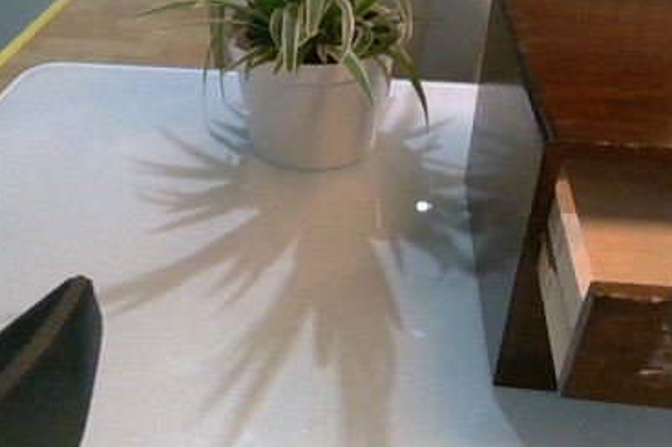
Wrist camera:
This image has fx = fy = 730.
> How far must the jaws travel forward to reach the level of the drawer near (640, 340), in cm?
16.5cm.
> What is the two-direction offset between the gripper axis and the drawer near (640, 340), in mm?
Right by 141mm; down by 171mm.
